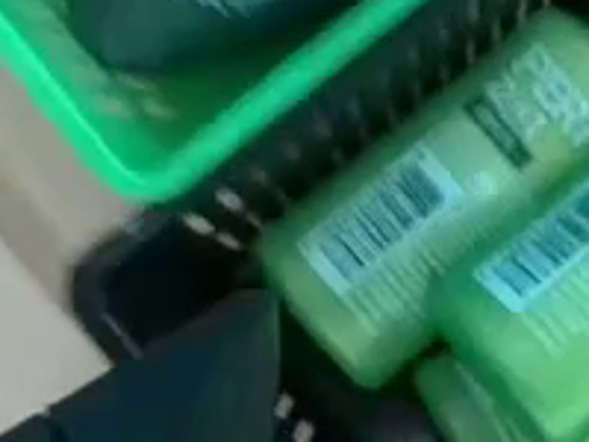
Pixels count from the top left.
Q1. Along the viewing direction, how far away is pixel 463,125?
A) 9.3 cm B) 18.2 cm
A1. B) 18.2 cm

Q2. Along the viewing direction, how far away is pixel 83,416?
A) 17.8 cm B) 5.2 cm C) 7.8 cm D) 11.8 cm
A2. C) 7.8 cm

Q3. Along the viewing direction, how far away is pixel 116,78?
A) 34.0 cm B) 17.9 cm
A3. B) 17.9 cm

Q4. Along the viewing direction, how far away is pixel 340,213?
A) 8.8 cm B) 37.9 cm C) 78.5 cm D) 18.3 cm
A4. D) 18.3 cm

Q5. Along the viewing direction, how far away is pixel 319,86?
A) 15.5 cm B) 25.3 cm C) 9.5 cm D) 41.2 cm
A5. A) 15.5 cm

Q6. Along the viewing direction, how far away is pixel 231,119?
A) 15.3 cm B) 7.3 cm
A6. A) 15.3 cm

